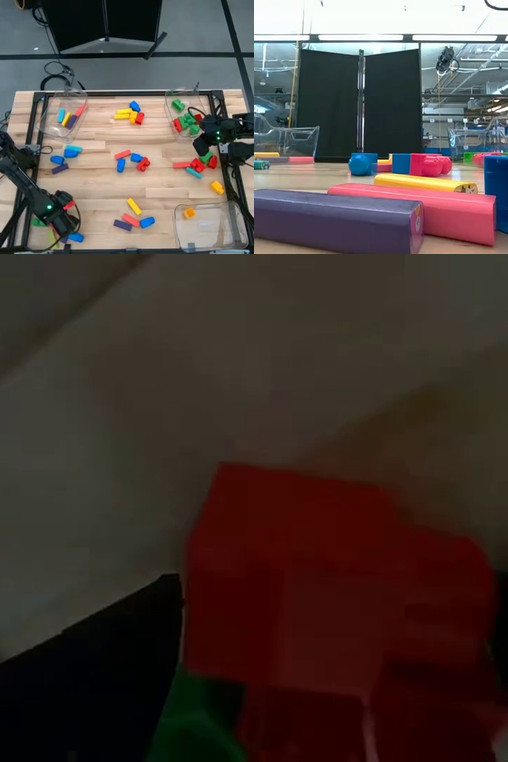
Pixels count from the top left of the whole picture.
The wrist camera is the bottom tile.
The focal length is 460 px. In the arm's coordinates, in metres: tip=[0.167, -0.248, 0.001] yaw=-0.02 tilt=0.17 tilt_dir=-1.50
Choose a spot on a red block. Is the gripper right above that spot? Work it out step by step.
Red block: pixel (333, 593)
Spot straight below the gripper: (337, 591)
Offset right in the image ≈ -0.003 m
Offset up in the image ≈ 0.018 m
Image right, in the arm's axes = (cos(yaw), sin(yaw)) = (cos(-0.02), sin(-0.02)) = (1.000, -0.020)
Image up, in the arm's axes = (-sin(yaw), cos(yaw)) = (0.020, 1.000)
Move = offset right × image right + offset up × image up = -0.003 × (1.000, -0.020) + 0.018 × (0.020, 1.000) = (-0.003, 0.018) m
Target = tip + move = (0.167, -0.248) + (-0.003, 0.018) = (0.164, -0.230) m
Length of the move = √((-0.003)² + 0.018²) = 0.018 m
Lined up (within 0.02 m)? 0.018 < 0.02, so yes
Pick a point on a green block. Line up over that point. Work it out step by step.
Green block: pixel (194, 727)
Spot straight below the gripper: (337, 591)
Offset right in the image ≈ -0.033 m
Offset up in the image ≈ -0.026 m
Image right, in the arm's axes = (cos(yaw), sin(yaw)) = (cos(-0.02), sin(-0.02)) = (1.000, -0.020)
Image up, in the arm's axes = (-sin(yaw), cos(yaw)) = (0.020, 1.000)
Move = offset right × image right + offset up × image up = -0.033 × (1.000, -0.020) + (-0.026) × (0.020, 1.000) = (-0.034, -0.025) m
Target = tip + move = (0.167, -0.248) + (-0.034, -0.025) = (0.133, -0.273) m
Length of the move = √((-0.034)² + (-0.025)²) = 0.042 m
Lined up already (within 0.02 m)? 0.042 ≥ 0.02, so no
